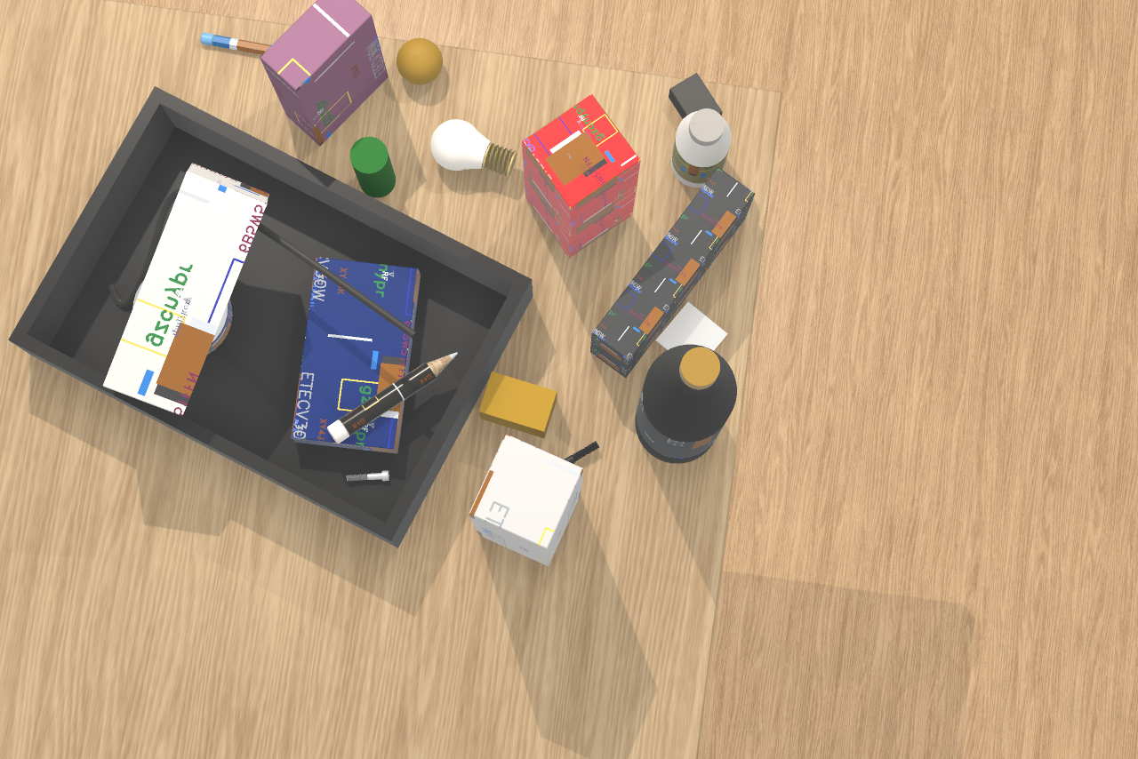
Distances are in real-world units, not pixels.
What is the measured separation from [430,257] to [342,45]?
228mm

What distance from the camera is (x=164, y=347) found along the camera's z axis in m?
1.661

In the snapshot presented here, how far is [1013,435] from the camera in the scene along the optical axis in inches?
104.39

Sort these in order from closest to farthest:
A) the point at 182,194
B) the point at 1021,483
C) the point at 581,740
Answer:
the point at 182,194, the point at 581,740, the point at 1021,483

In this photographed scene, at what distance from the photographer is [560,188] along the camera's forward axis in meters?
1.637

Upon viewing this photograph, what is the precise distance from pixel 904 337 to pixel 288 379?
44.35 inches

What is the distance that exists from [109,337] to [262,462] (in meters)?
0.209

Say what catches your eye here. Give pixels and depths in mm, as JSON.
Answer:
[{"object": "box", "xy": [671, 272], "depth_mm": 1722}, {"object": "ball", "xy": [420, 61], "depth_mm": 1807}]

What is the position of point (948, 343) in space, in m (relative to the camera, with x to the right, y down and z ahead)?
(0.511, -0.049, 2.671)

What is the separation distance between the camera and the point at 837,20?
274.4 centimetres

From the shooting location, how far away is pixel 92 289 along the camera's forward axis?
1810 mm

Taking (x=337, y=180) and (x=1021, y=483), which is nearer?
(x=337, y=180)

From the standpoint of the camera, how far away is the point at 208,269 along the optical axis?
165.2 cm

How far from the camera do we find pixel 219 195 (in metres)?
1.641

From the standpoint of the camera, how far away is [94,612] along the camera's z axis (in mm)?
1766

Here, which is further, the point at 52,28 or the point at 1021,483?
the point at 1021,483

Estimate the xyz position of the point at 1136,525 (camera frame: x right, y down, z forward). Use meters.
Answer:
(0.755, 0.194, 2.633)

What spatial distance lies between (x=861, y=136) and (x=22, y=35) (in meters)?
1.258
